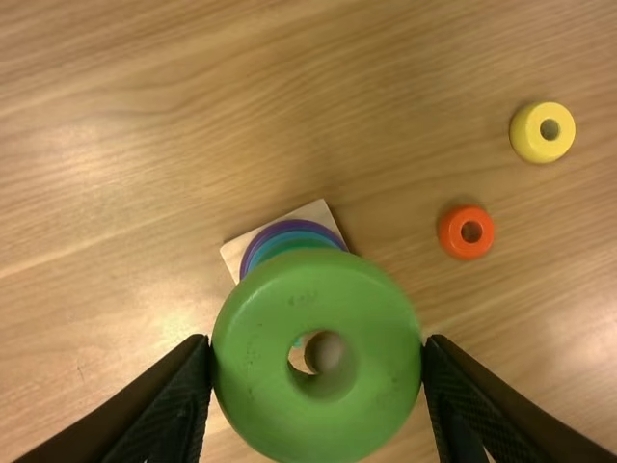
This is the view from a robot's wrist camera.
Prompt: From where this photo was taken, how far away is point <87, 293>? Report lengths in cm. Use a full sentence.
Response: The distance from the camera to point <87, 293> is 27.6 cm.

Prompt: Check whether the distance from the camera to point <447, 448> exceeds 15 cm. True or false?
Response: False.

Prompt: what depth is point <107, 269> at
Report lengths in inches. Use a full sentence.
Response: The distance between the lens and point <107, 269> is 10.9 in.

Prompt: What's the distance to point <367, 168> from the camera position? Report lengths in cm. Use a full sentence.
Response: Point <367, 168> appears at a camera distance of 29.7 cm.

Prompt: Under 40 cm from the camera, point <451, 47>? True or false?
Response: True.

